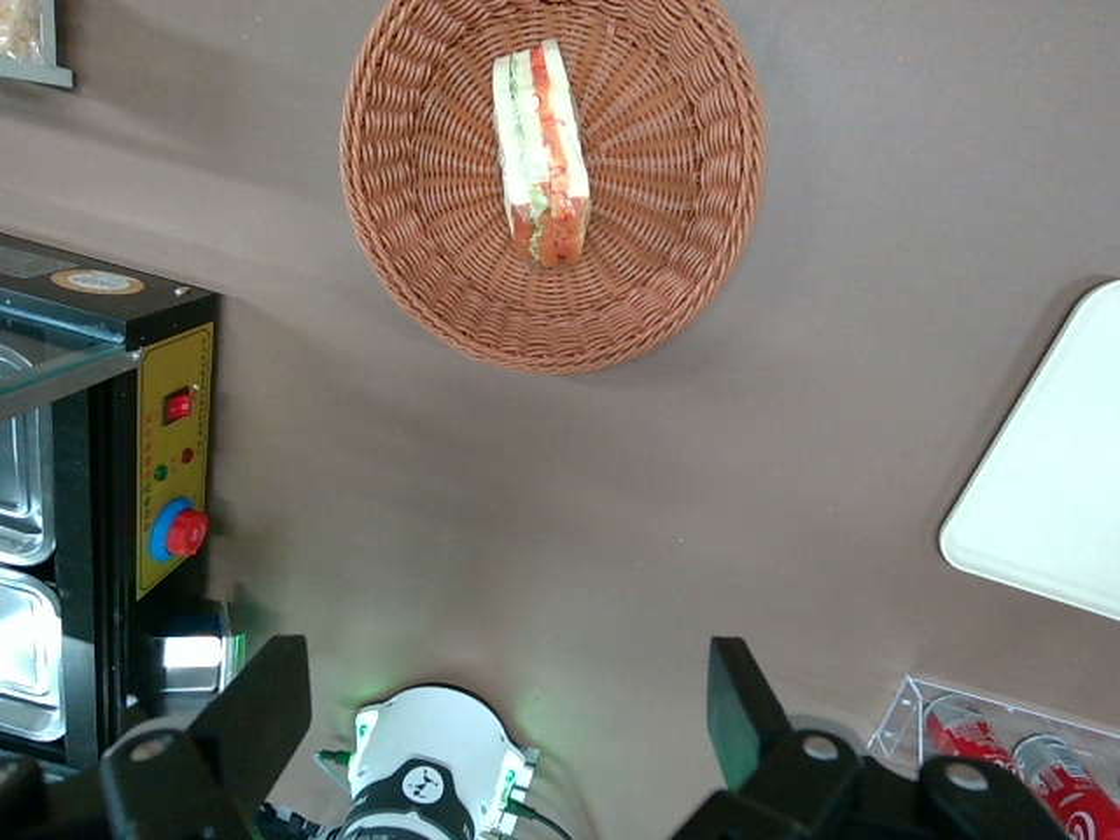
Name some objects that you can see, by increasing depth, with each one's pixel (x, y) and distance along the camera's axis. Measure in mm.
wrapped sandwich: [545, 179]; 403 mm
brown wicker basket: [669, 104]; 483 mm
silver metal tray: [27, 503]; 566 mm
white plastic tray: [1040, 513]; 574 mm
red soda can: [954, 725]; 622 mm
red soda can: [1047, 763]; 642 mm
clear plastic bin: [902, 744]; 677 mm

